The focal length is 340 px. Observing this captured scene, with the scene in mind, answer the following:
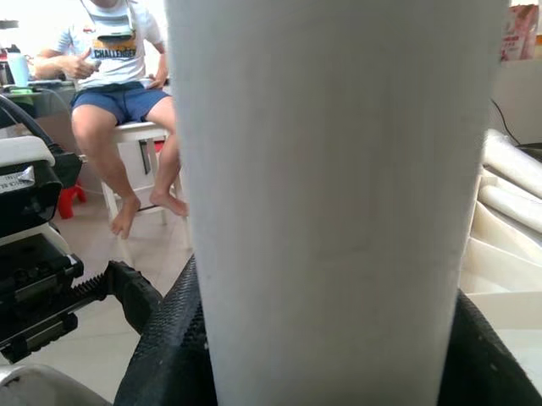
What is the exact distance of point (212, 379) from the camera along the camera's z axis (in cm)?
6.1

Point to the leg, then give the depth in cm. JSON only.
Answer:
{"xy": [329, 194], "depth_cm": 4.7}

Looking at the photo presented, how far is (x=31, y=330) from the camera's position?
18.1cm

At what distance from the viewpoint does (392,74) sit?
4.2cm

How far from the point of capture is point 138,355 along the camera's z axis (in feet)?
0.203

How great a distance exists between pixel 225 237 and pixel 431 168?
31mm

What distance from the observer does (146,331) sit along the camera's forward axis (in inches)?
2.57

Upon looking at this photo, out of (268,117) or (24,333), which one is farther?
(24,333)

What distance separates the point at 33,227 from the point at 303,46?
185 mm

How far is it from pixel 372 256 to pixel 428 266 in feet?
0.035

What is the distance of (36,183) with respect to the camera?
16.2cm

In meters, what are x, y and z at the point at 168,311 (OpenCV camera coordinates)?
(-0.019, 0.021, 0.066)

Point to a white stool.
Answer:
[139,132]

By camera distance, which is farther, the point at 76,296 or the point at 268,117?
the point at 76,296

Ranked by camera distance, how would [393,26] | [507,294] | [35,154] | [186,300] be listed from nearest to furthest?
1. [393,26]
2. [186,300]
3. [35,154]
4. [507,294]

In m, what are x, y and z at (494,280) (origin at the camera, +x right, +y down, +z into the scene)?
(0.220, 0.076, 0.341)

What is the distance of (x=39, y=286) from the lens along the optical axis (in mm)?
176

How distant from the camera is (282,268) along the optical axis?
52mm
